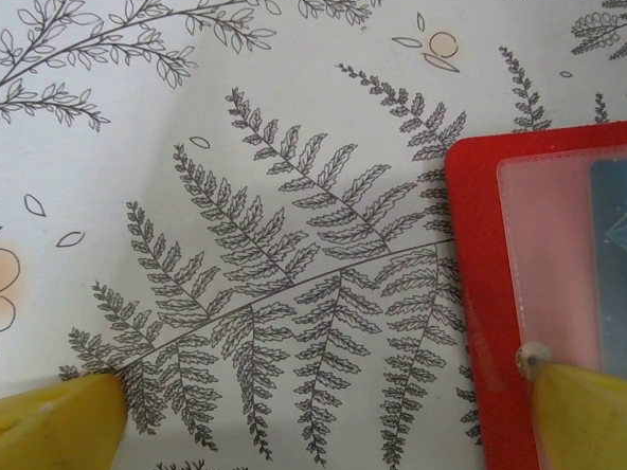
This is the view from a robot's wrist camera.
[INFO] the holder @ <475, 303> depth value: 3.8 inches
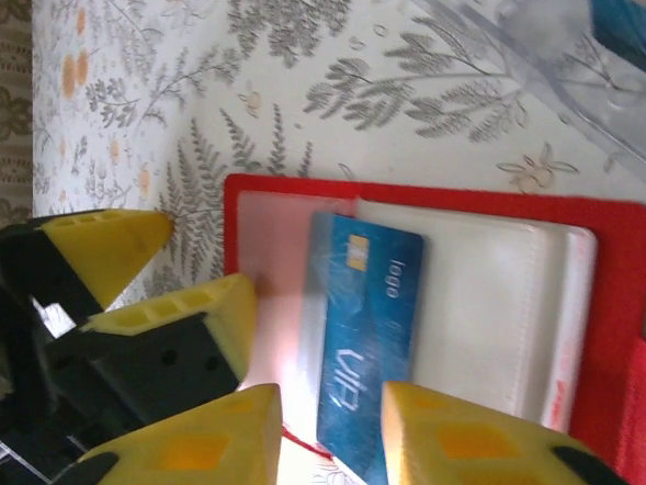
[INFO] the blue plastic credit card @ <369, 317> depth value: 5.7 inches
